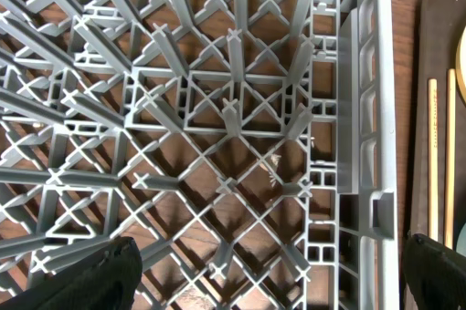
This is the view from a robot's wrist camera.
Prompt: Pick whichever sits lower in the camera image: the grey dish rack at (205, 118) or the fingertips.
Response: The fingertips.

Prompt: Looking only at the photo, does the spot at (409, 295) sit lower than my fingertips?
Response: Yes.

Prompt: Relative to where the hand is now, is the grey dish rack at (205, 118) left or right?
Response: Left.

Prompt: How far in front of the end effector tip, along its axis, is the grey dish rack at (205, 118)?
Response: 19.6 centimeters.

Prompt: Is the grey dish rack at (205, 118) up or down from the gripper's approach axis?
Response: Down.

